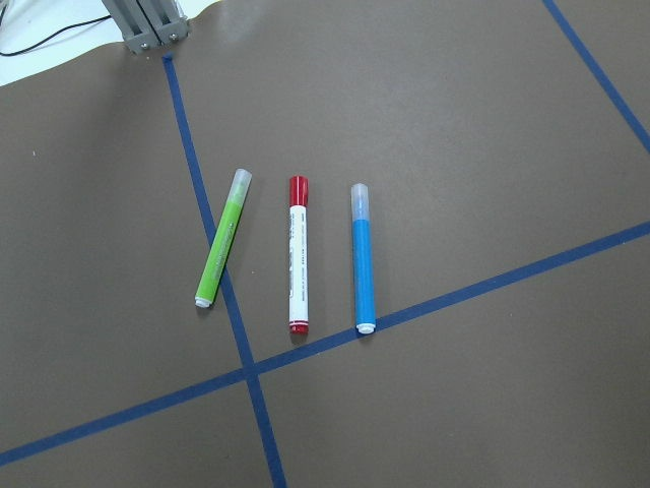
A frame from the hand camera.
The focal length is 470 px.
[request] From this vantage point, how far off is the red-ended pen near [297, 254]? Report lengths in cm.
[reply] About 40.3 cm from the camera.
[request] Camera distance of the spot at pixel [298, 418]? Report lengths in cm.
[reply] 36.7 cm.
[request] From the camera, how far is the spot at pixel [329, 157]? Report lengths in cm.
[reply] Approximately 45.1 cm.
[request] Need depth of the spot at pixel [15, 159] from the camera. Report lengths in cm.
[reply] Roughly 49.4 cm from the viewpoint.
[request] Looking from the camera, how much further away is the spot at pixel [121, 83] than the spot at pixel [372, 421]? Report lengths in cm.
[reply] About 15.5 cm further away.
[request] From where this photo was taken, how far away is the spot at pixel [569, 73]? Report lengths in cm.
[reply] Its depth is about 45.3 cm.
